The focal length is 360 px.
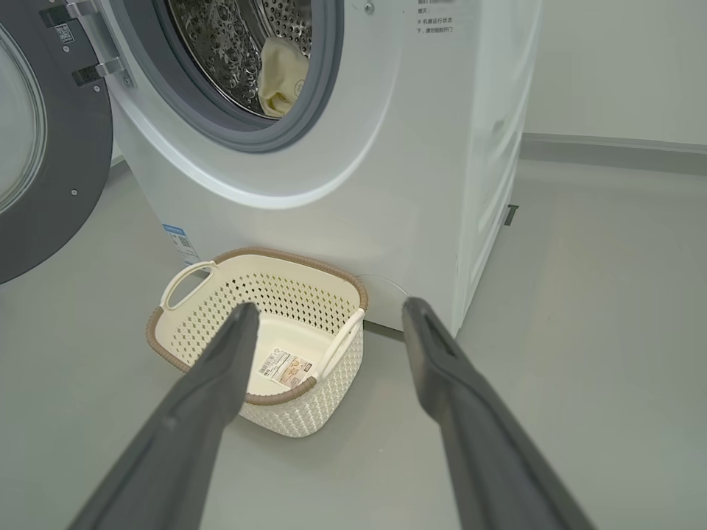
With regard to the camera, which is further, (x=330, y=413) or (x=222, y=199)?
(x=222, y=199)

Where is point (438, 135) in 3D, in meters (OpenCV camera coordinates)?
(0.078, -0.120, 0.340)

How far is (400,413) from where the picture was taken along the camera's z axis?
0.50m

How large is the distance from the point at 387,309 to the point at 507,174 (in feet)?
1.01

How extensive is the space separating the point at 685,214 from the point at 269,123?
2.727 ft

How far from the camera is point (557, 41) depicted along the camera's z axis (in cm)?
76.5

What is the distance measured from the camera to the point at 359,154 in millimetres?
402

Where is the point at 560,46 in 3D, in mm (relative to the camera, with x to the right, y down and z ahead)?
(434, -458, 770)

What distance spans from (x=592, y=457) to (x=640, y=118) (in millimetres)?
739

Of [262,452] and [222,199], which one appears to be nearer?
[262,452]

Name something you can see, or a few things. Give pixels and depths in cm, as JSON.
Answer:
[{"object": "washing machine door", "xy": [82, 183], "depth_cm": 49.2}, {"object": "clothes", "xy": [281, 76], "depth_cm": 53.9}]

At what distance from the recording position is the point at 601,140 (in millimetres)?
863

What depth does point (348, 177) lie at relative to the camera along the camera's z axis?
0.42m

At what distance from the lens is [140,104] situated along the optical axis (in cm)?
52.4

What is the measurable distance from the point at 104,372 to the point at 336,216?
51.2 centimetres

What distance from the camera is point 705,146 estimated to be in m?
0.79

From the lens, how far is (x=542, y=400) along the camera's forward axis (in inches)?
19.48

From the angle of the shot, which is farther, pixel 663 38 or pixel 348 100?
pixel 663 38
